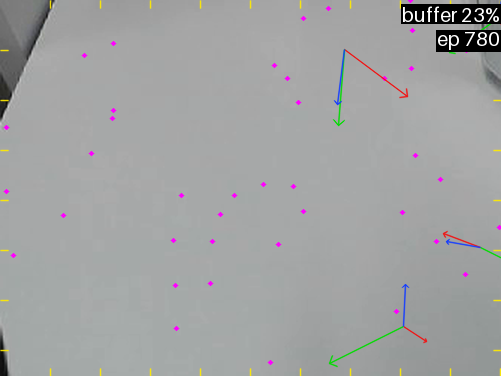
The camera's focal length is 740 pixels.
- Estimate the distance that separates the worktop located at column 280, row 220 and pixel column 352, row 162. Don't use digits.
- seven centimetres
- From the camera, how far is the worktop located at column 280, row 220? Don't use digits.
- forty-six centimetres
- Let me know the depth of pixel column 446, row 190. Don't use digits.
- forty-five centimetres
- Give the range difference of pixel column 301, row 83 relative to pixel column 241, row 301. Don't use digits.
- twelve centimetres
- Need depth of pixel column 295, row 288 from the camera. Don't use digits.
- forty-two centimetres
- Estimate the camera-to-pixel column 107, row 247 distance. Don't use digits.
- forty-seven centimetres
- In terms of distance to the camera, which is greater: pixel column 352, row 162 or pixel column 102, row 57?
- pixel column 102, row 57
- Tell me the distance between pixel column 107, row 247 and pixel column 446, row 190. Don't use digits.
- twenty-one centimetres
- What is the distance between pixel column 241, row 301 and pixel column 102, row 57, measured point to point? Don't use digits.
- twenty-seven centimetres
